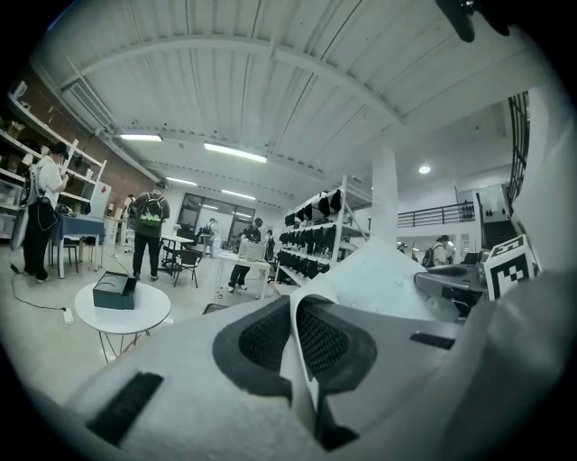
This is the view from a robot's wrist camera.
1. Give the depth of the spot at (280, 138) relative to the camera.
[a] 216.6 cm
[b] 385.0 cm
[a]
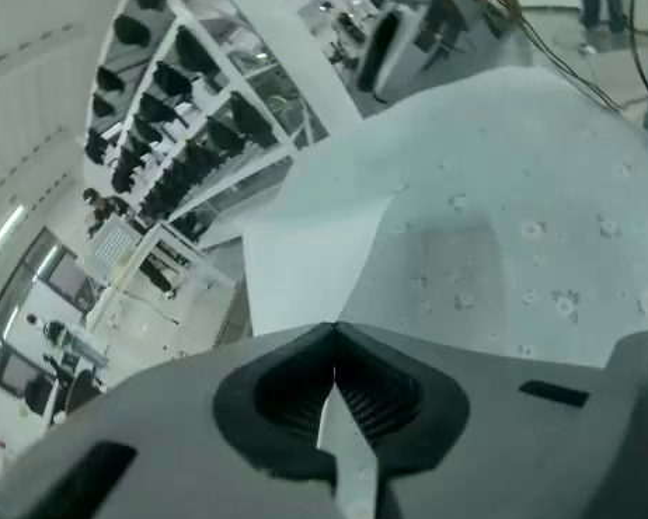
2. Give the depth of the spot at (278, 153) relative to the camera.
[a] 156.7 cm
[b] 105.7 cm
[b]
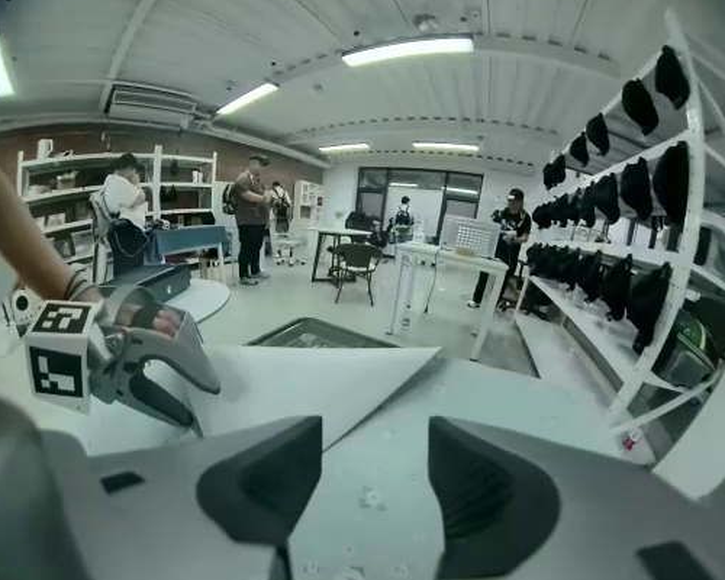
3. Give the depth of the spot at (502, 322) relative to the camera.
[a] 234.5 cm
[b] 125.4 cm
[a]
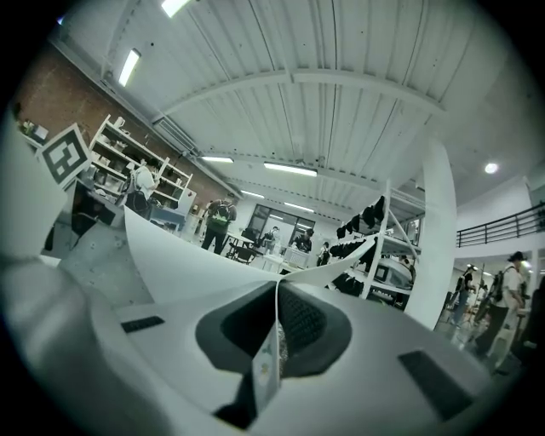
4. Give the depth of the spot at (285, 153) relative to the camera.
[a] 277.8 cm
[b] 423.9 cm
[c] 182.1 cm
[a]
